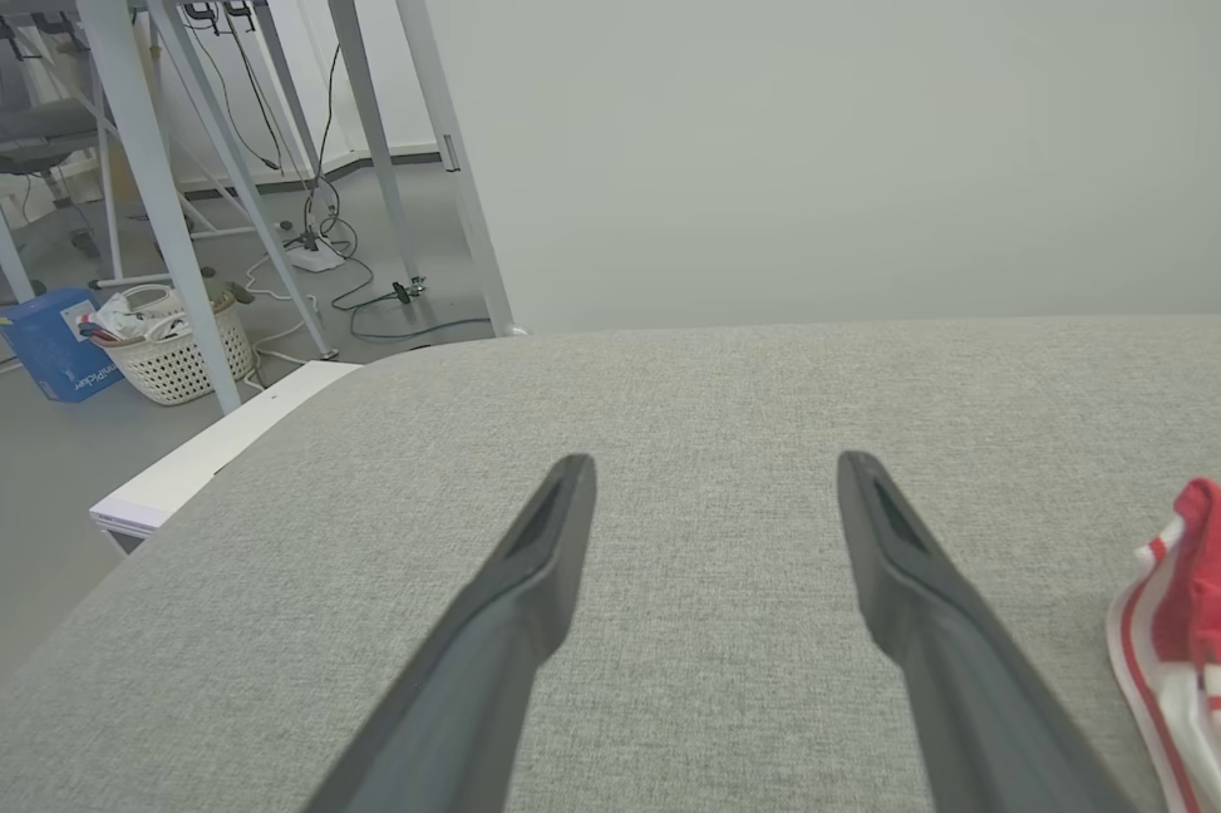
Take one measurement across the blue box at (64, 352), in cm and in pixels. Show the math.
True span ≈ 22.5 cm
Endpoints: (39, 294), (84, 399)
Apparent span = sqrt((84 - 39)^2 + (399 - 294)^2) = 114 px
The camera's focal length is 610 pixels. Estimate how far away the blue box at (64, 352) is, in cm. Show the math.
Depth = focal length * true span / apparent span = 610 * 22.5 / 114 = 120.4 cm
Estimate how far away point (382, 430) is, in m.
0.355
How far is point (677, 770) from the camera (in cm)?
17.9
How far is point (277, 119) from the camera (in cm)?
219.6
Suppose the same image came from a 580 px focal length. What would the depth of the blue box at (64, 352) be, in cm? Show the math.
Depth = focal length * true span / apparent span = 580 * 22.5 / 114 = 114.5 cm
